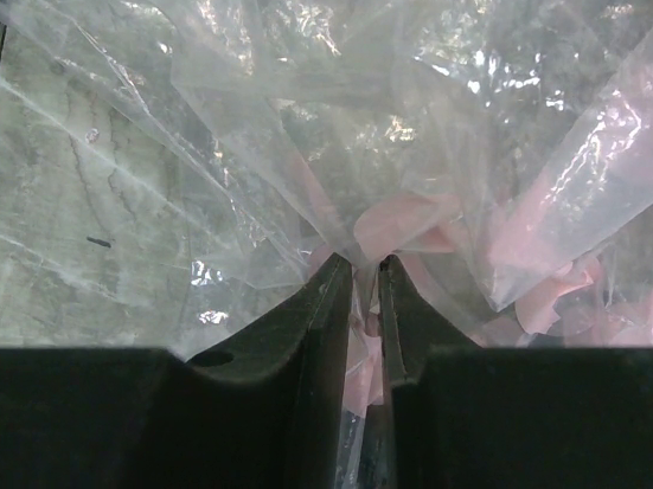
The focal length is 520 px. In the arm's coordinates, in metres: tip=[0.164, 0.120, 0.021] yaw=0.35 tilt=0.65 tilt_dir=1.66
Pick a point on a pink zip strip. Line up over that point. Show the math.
Pink zip strip: at (398, 223)
Where the gripper would land: (354, 247)
Offset right in the image ≈ 0.014 m
Offset up in the image ≈ 0.008 m
Image right, in the arm's axes = (cos(yaw), sin(yaw)) = (cos(0.35), sin(0.35)) = (0.939, 0.343)
Image up, in the arm's axes = (-sin(yaw), cos(yaw)) = (-0.343, 0.939)
Move = offset right · image right + offset up · image up = 0.014 · (0.939, 0.343) + 0.008 · (-0.343, 0.939) = (0.010, 0.012) m
New position = tip + move = (0.164, 0.120) + (0.010, 0.012) = (0.174, 0.132) m
Length of the move = √(0.010² + 0.012²) = 0.016 m
Lined up before moving (within 0.02 m)? 0.016 < 0.02, so yes
